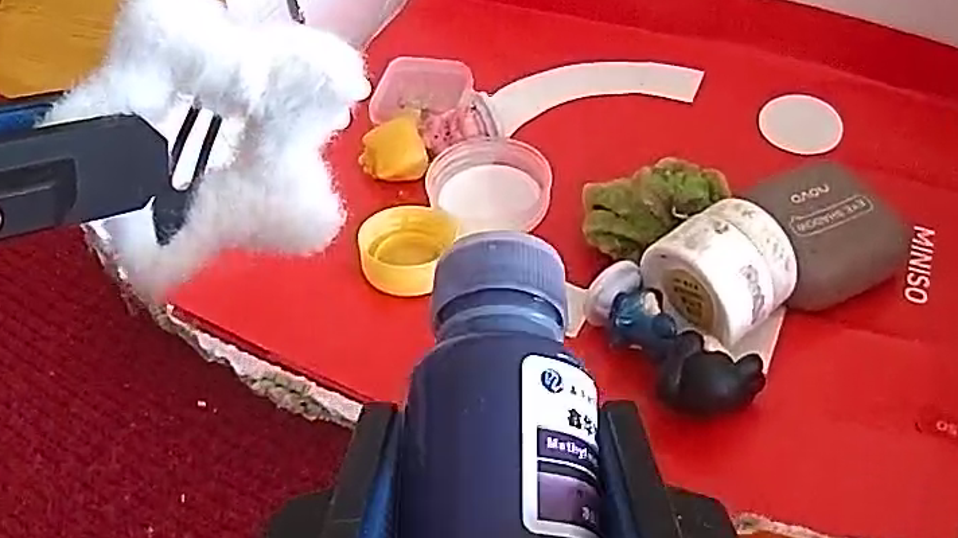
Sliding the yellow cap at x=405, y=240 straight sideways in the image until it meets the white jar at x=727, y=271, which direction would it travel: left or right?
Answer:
right
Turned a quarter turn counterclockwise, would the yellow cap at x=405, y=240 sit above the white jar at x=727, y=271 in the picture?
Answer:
no
